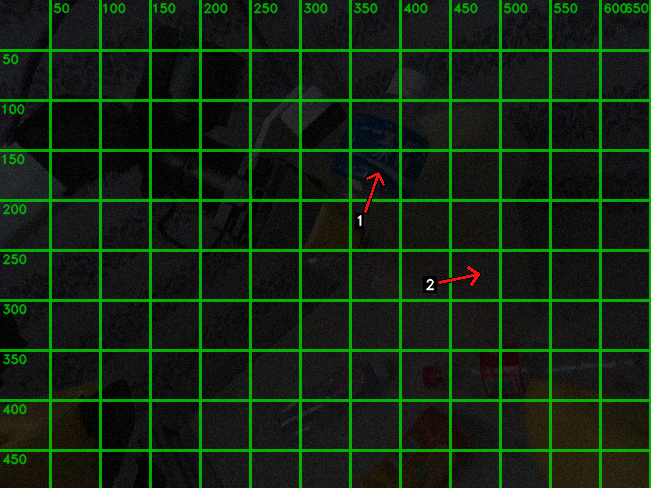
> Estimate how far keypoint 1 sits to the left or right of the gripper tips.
Right: 0.037 m
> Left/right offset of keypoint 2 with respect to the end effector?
Right: 0.188 m
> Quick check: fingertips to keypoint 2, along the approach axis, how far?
Roughly 0.357 m
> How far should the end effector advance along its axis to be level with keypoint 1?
Roughly 0.201 m
